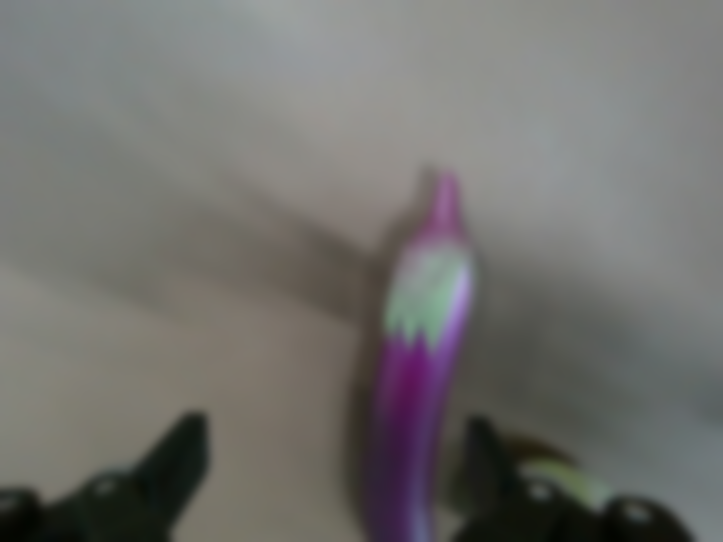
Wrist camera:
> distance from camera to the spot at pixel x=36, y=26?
Somewhere near 186 mm.
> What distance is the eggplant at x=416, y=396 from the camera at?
Roughly 204 mm.
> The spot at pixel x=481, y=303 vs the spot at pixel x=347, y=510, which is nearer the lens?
Pretty sure it's the spot at pixel x=481, y=303.
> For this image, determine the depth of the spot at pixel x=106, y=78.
Approximately 192 mm.
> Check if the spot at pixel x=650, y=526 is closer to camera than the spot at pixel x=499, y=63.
Yes
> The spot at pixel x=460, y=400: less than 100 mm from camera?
No
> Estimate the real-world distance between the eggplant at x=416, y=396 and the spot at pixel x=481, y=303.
My estimate is 59 mm.
